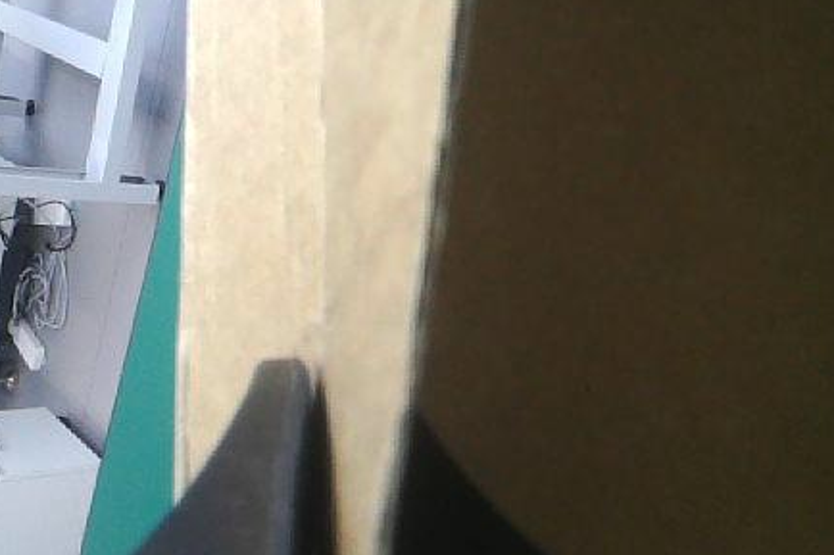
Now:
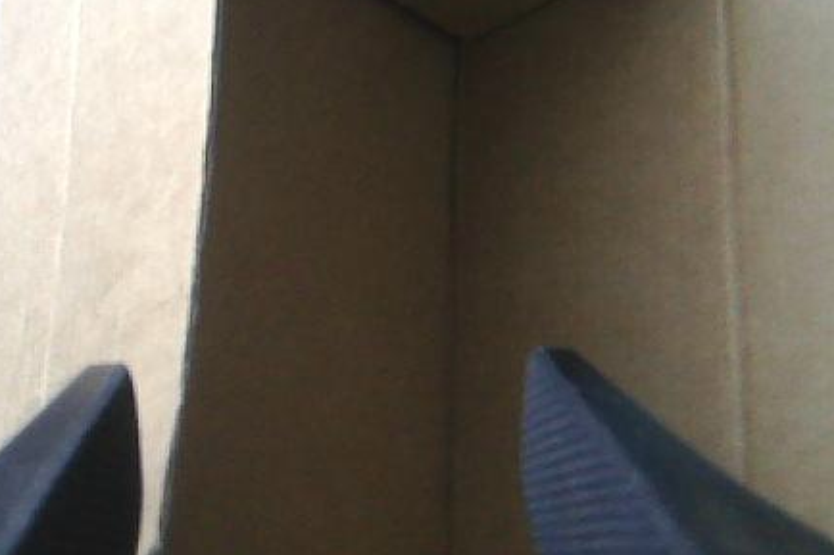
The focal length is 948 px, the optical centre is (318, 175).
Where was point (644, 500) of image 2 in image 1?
on the gripper
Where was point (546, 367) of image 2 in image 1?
on the gripper
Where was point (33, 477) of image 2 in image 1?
on the gripper
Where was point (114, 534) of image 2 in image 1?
on the gripper
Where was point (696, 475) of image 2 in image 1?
on the gripper
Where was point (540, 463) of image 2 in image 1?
on the gripper
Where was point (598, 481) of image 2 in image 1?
on the gripper
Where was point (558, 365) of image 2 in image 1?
on the gripper
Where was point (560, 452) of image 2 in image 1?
on the gripper
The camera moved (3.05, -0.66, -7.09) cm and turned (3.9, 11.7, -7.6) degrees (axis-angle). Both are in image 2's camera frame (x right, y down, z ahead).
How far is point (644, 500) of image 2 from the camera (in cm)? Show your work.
In image 1: it moves with the camera, so can't triangulate
Estimated depth ≈ 8.2 cm
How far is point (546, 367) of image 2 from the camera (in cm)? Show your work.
In image 1: it moves with the camera, so can't triangulate
Estimated depth ≈ 10.9 cm
